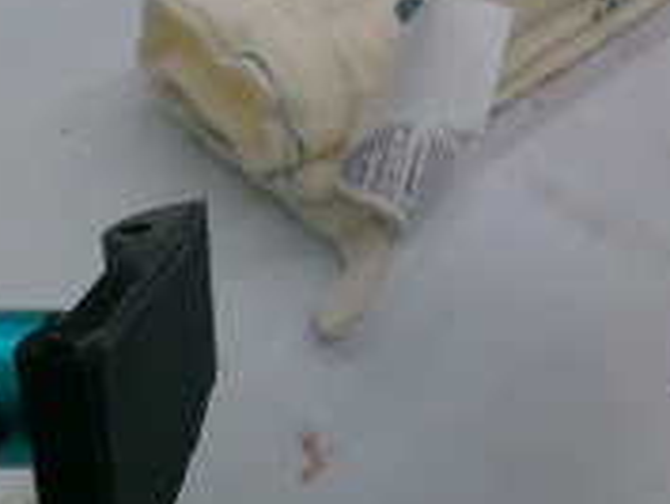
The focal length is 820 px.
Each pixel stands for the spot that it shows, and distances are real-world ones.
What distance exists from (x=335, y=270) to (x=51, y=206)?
0.07 metres

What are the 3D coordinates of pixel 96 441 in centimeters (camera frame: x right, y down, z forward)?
(-2.0, 1.6, 7.2)

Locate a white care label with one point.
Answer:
[422,111]

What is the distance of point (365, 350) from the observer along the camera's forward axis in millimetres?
185

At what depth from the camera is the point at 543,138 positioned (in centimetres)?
22.4

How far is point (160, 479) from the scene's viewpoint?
0.09m

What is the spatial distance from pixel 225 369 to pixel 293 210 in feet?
0.14

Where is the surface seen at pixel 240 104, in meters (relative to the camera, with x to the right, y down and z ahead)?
(-0.021, -0.034, 0.188)

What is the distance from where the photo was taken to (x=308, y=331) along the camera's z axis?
18.8 cm

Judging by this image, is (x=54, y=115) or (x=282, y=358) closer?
(x=282, y=358)

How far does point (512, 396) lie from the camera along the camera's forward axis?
179 mm

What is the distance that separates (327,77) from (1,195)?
0.09 m

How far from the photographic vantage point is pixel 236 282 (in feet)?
0.64

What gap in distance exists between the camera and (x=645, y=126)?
0.746 feet

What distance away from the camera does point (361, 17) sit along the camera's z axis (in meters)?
0.20

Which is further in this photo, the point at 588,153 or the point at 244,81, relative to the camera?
the point at 588,153

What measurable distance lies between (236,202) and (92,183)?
0.04 metres
